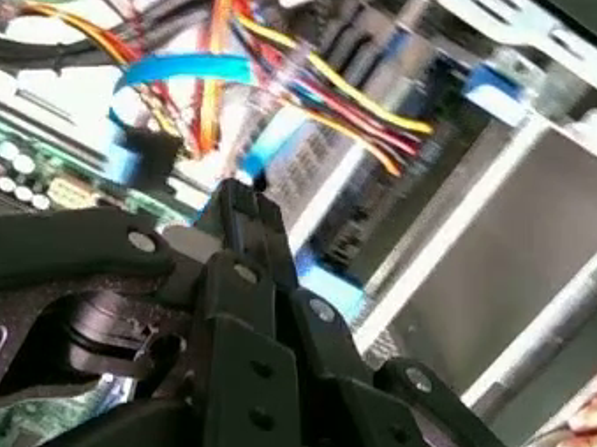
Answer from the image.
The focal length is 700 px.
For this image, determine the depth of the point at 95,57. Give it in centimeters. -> Depth: 28.2 centimeters.
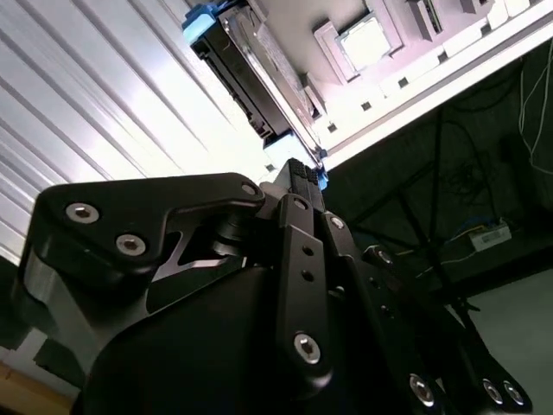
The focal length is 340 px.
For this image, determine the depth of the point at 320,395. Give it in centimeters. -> Depth: 6.3 centimeters.
